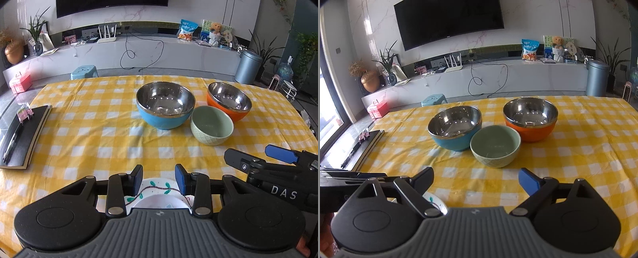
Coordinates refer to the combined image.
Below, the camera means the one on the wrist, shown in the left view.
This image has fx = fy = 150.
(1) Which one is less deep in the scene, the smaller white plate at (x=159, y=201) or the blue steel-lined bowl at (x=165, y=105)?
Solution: the smaller white plate
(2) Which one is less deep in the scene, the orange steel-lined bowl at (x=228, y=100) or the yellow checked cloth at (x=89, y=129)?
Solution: the yellow checked cloth
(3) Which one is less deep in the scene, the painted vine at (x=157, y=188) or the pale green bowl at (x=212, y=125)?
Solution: the painted vine
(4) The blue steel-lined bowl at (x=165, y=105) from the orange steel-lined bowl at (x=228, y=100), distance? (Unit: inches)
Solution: approx. 7 in
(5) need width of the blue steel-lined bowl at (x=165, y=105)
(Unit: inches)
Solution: approx. 5 in
